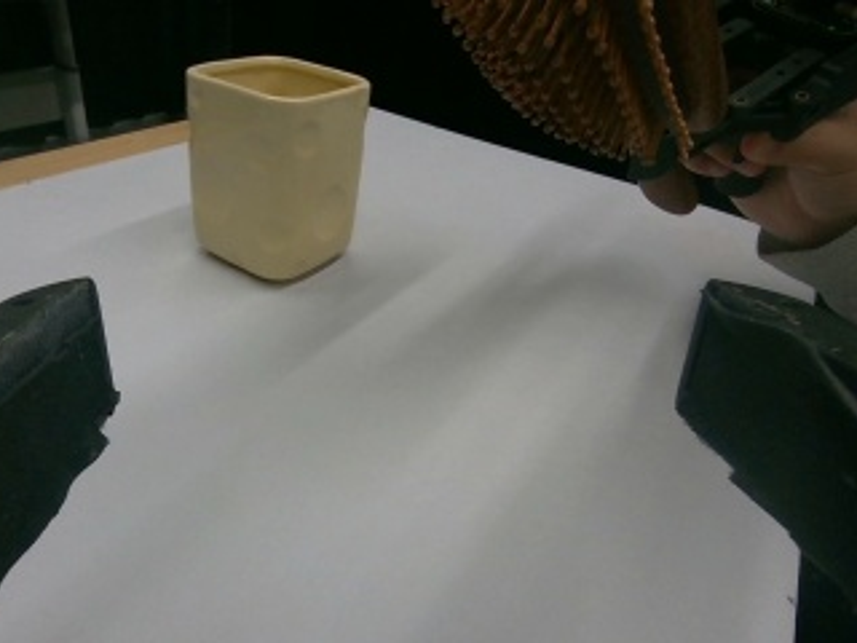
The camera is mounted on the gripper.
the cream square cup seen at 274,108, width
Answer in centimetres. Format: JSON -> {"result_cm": 9.7}
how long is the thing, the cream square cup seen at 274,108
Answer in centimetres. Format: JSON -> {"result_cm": 14.0}
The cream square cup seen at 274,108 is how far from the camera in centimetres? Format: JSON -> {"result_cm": 28.3}
